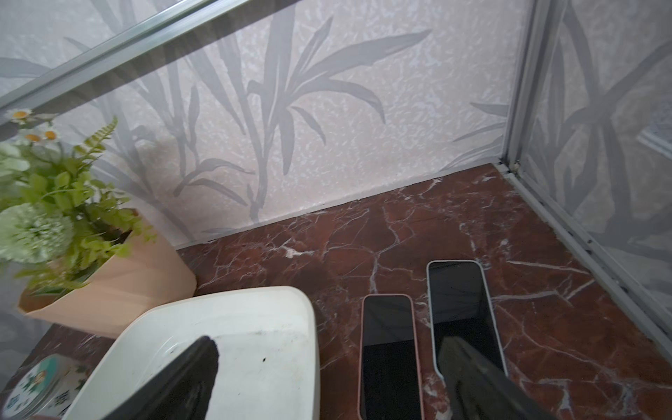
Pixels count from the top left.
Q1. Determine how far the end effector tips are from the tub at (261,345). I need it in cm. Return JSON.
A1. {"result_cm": 33.8}

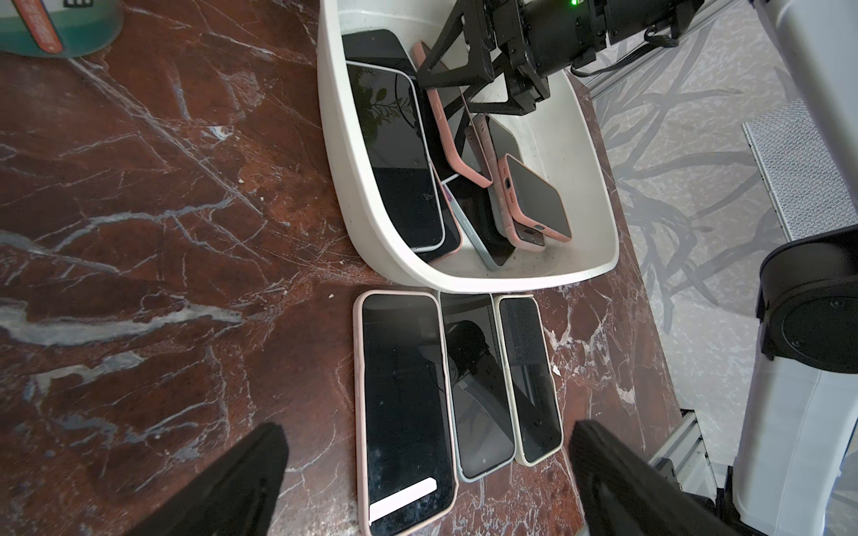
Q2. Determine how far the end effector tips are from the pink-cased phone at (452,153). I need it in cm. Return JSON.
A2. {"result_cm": 22.4}

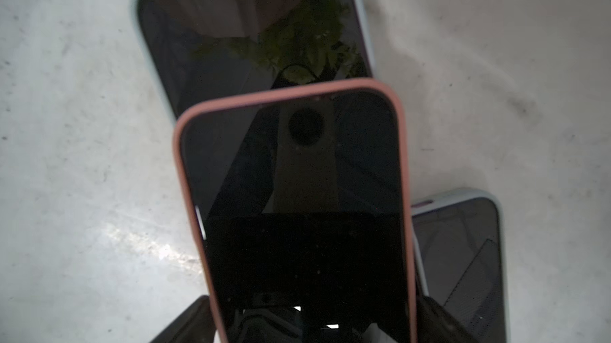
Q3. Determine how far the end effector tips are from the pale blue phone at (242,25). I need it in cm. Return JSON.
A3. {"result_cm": 10.3}

